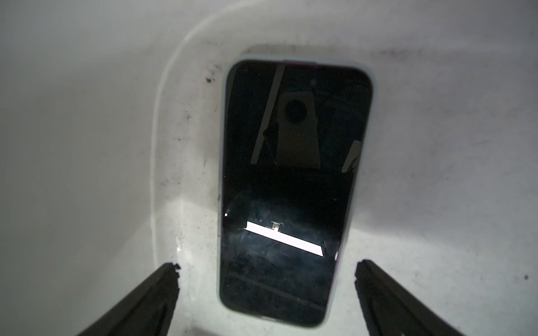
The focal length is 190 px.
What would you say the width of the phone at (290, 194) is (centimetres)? Just about 7.7 cm.
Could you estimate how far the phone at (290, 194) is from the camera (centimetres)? That's 11.0 cm.
